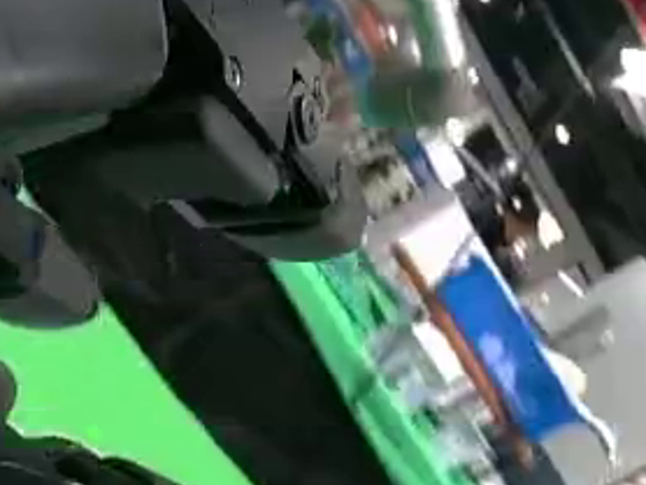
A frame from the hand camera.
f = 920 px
Query: Could you check if the spot at (391, 476) is closer to the camera than 0.8m? (yes/no)
Result: No.
Query: Can you see whether the spot at (82, 349) or the spot at (535, 77) is farther from the camera?
Result: The spot at (535, 77).
Query: Give me the depth of the spot at (361, 428).
Result: Approx. 1.040m.
Query: What's the distance from my viewpoint to the spot at (175, 358)?
Result: Approx. 0.988m.
Query: Distance from camera to the spot at (512, 168): does it exceed 9m? (yes/no)
Result: No.
Query: Estimate the distance from the camera to the spot at (110, 237).
Result: Approx. 0.955m.
